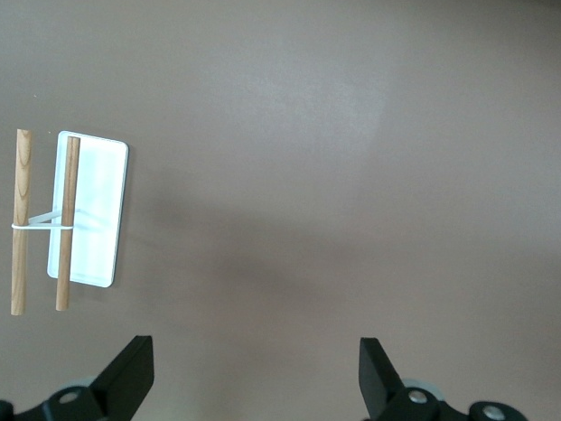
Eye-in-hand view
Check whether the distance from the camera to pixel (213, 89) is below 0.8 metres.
yes
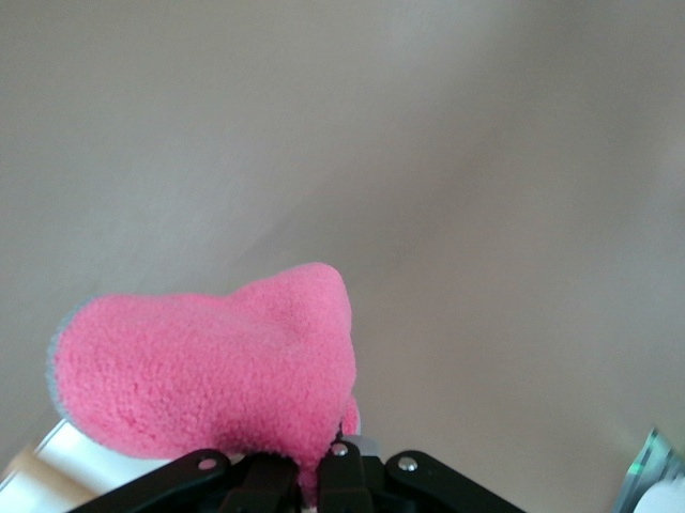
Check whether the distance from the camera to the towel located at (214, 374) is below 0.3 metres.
yes
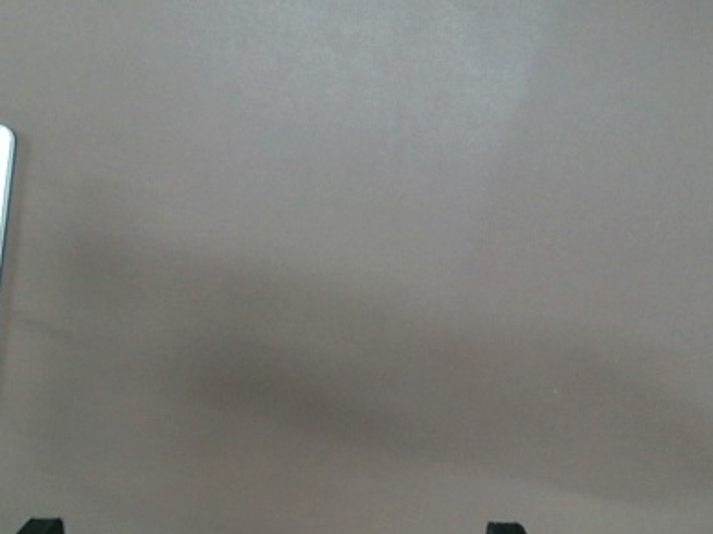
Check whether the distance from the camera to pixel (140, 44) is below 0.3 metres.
no
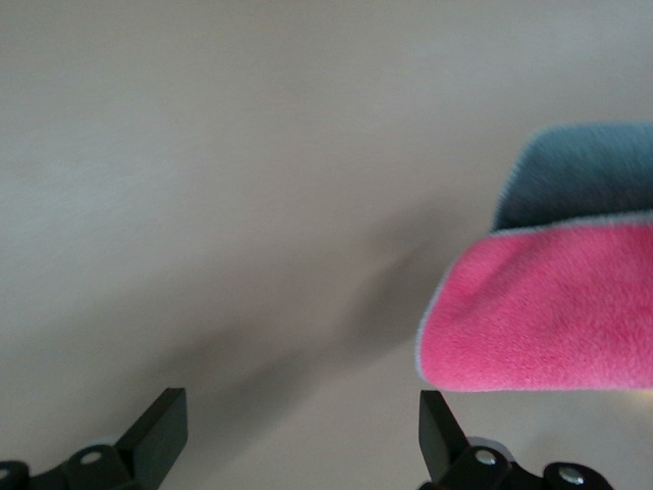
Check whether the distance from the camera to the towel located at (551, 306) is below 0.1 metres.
no
